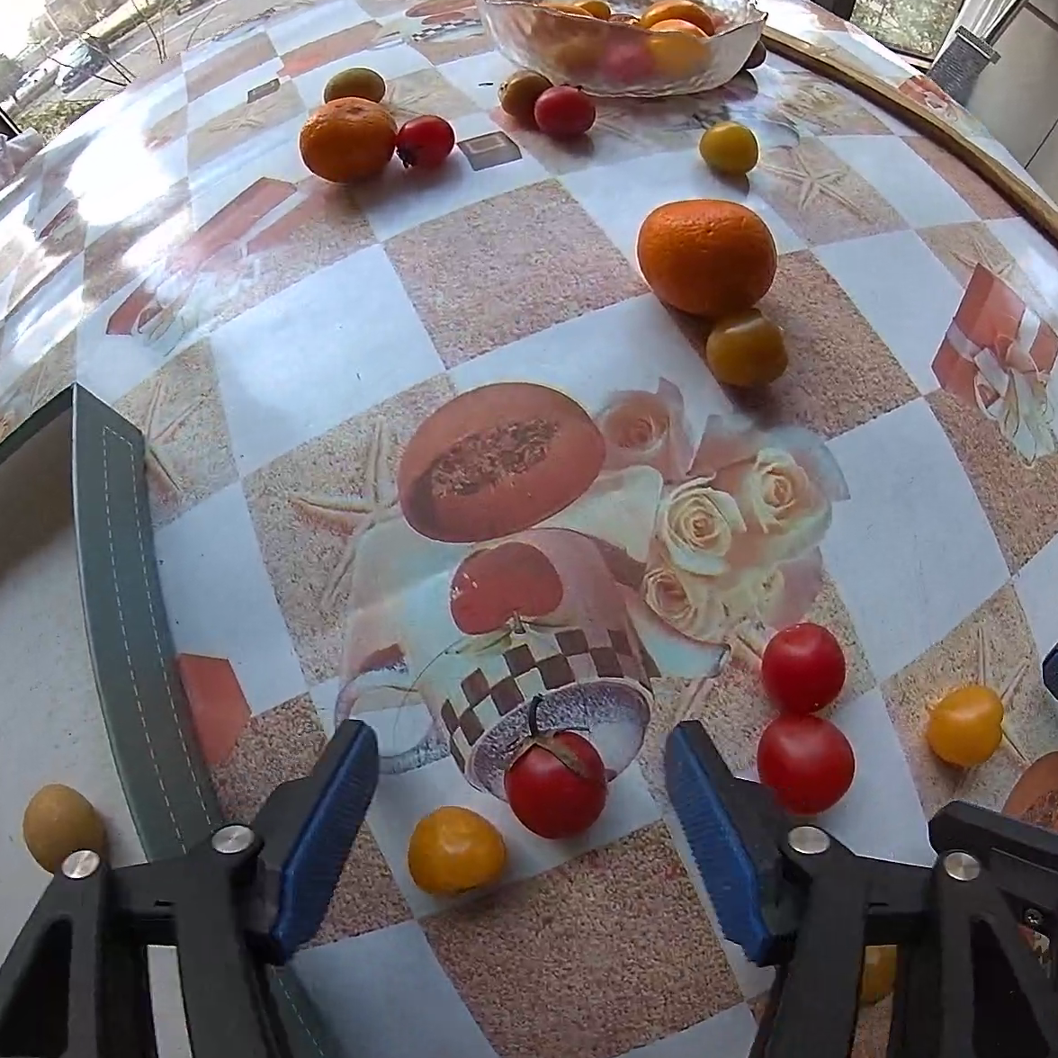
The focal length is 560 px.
i wonder if the red tomato @ (556, 784) is wider than 1 cm
True or false?
True

Now find how far the yellow tomato @ (456, 851) is from the red tomato @ (556, 784).
Somewhere around 2.6 cm.

How far is the red tomato @ (556, 784) from me, looking through this camera?
10.6 cm from the camera.

Tell me how far into the scene the grey-rimmed tray sits, measured from the camera.
The depth is 11.9 cm.

